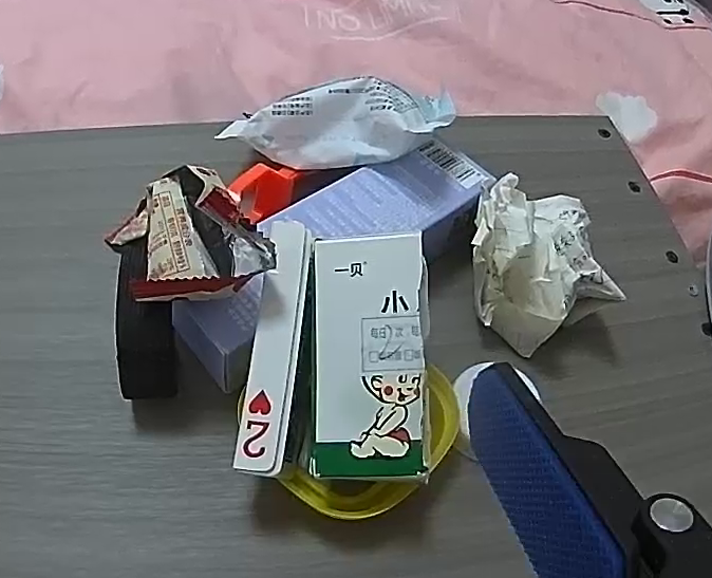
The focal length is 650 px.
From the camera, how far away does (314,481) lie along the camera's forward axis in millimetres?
209

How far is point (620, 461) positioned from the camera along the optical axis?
0.813ft

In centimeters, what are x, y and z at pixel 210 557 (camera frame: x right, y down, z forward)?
(-4.5, 9.4, 20.7)

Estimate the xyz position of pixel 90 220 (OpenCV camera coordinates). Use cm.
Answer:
(-12.6, -3.2, 29.1)

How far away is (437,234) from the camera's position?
282 millimetres

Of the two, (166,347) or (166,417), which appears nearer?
(166,347)

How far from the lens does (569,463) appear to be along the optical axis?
9.0 centimetres

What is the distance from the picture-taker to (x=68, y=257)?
10.86 inches

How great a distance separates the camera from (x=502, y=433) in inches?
4.24

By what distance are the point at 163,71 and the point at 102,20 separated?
111mm

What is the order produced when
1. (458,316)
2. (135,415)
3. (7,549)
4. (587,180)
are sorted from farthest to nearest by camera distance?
(587,180), (458,316), (135,415), (7,549)

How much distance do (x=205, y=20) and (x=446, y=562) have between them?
1.602 feet

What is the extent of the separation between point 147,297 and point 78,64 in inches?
13.77

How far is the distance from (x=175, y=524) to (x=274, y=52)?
16.21 inches

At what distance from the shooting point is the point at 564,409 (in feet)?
0.855

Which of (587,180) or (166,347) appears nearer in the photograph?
(166,347)

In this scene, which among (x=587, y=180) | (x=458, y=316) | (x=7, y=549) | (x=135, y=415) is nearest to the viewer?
(x=7, y=549)

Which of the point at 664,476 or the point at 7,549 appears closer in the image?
the point at 7,549

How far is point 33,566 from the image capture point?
19.3cm

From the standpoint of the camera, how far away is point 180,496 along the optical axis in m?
0.219

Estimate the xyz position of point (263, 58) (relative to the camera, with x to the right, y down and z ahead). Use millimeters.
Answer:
(-72, -189, 508)

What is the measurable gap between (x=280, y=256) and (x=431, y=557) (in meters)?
0.120

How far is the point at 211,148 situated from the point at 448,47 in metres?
0.281
